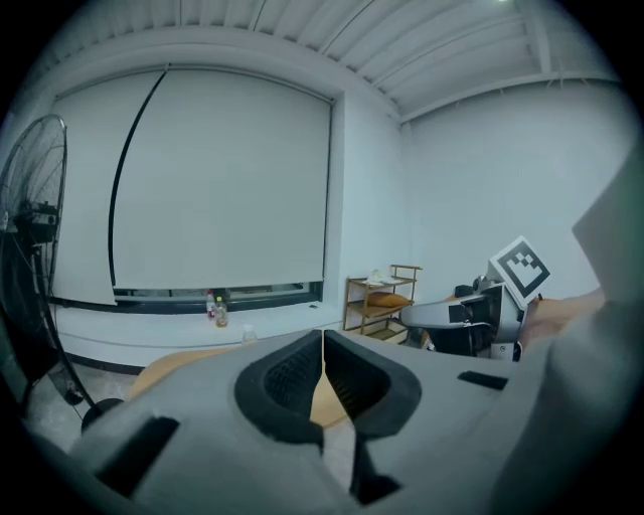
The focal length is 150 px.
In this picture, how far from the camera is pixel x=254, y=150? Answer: 1.00 m.
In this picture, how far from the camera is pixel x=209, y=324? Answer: 0.89 m.
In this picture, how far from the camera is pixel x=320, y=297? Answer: 1.53 m.
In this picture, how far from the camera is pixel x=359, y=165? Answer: 1.30 m.
